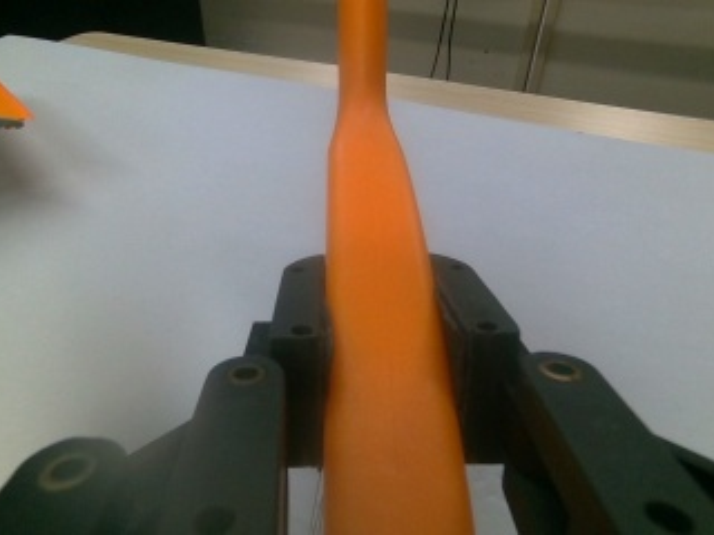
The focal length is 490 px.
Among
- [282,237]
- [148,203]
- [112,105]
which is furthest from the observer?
[112,105]

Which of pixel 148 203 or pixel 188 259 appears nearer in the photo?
pixel 188 259

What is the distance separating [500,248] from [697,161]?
6.13 inches

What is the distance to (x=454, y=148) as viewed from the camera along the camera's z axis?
317 mm

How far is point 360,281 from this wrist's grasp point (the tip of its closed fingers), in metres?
0.014

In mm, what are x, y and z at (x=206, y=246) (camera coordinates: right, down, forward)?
(-77, -11, 243)

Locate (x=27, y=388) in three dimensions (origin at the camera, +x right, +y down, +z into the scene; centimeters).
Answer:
(-12.7, 4.7, 17.9)

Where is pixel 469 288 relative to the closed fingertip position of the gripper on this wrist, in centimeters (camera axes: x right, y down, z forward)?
(1.9, -0.2, -1.9)

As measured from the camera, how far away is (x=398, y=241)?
11.4cm

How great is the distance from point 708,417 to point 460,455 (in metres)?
0.148

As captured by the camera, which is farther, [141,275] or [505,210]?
[505,210]

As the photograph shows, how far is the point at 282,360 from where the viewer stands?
78 millimetres

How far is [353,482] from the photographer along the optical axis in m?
0.070

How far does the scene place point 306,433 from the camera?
80 mm

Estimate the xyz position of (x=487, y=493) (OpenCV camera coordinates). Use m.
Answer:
(0.039, 0.069, 0.149)

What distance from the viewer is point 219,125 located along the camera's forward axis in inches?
13.53

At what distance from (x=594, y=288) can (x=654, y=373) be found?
0.046 m

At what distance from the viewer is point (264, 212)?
0.265 metres

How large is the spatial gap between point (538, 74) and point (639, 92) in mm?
246

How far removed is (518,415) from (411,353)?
2.0 centimetres

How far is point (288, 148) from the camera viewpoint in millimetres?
318

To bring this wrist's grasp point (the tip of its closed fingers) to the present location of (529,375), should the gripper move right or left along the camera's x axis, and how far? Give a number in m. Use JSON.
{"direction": "right", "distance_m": 0.023}

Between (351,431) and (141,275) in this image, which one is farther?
(141,275)

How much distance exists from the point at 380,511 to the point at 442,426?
17 millimetres

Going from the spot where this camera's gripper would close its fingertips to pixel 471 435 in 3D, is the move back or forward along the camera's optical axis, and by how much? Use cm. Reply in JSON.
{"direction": "back", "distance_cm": 3.1}

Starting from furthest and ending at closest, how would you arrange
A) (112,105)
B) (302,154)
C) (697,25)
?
(697,25) > (112,105) > (302,154)

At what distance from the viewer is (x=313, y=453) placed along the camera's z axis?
0.265ft
